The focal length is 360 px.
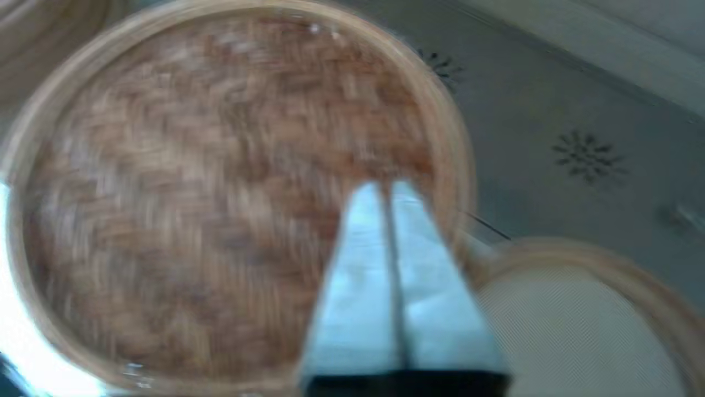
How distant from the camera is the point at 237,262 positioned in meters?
0.15

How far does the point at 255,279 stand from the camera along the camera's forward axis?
0.15m

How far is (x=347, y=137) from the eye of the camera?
169 mm

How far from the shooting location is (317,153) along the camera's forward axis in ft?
0.54

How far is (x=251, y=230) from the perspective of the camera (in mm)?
154

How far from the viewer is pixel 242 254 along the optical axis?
15.4 cm

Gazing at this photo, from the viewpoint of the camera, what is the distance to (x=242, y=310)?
15.2 centimetres

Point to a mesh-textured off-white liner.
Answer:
(578,331)
